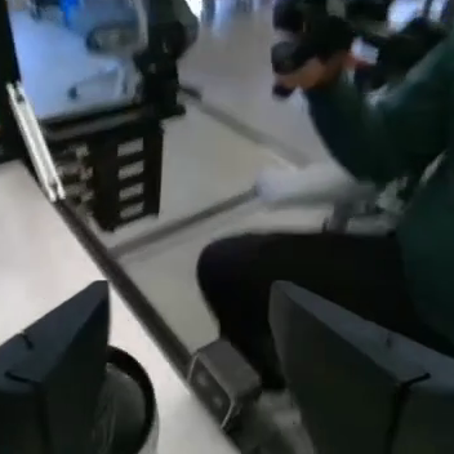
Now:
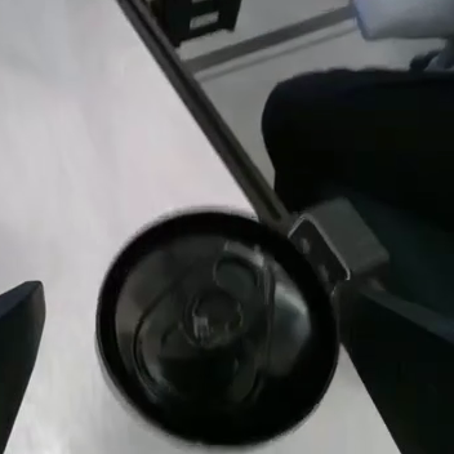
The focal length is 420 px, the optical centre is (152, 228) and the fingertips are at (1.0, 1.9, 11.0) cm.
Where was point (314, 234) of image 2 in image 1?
[203, 368]
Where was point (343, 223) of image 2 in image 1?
[223, 357]
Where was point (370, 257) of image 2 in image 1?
[247, 381]
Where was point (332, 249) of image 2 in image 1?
[216, 379]
